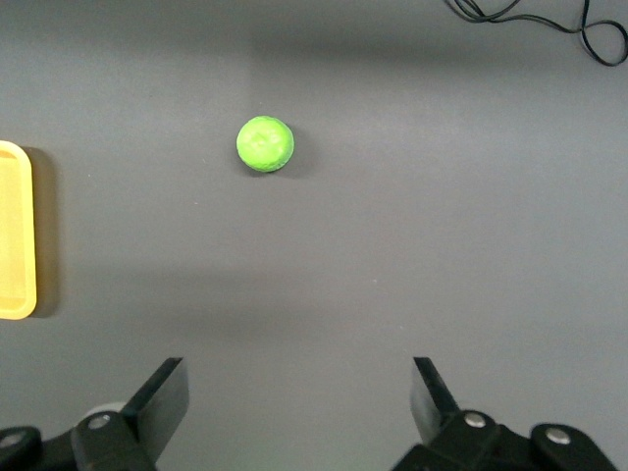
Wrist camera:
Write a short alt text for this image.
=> A robot gripper's black fingers facing a bright green ball on a grey surface.
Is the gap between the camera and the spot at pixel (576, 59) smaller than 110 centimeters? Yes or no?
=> Yes.
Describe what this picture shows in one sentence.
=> A bright green ball sits on a plain grey surface between a yellow object at the left edge and a black cable at the top right, with two black gripper fingers in the foreground.
